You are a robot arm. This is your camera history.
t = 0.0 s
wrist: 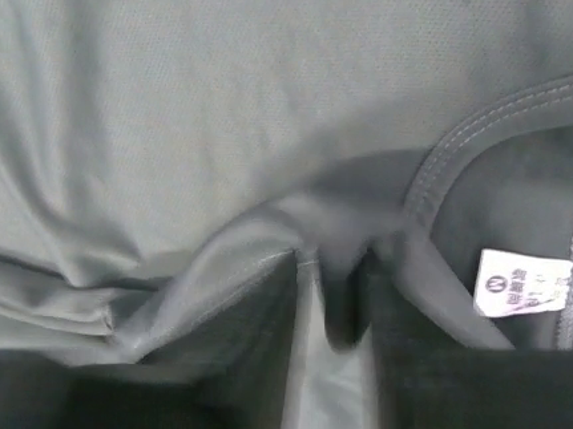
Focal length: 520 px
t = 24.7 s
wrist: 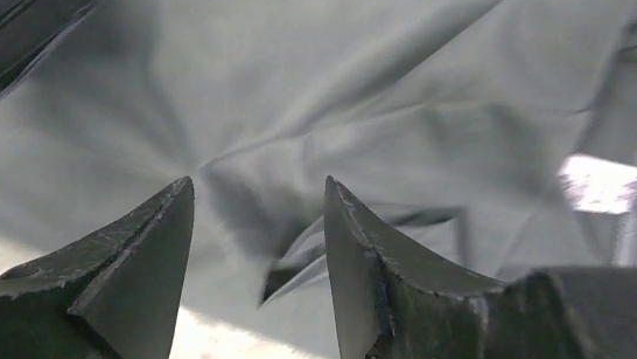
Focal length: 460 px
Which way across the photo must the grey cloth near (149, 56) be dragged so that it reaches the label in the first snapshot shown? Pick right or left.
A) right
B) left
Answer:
A)
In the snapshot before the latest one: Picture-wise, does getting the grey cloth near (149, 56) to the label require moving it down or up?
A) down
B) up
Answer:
A)
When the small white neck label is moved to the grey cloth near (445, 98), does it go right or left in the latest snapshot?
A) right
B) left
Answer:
B)
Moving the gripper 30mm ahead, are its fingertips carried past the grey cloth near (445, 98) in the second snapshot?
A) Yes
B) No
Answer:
B)
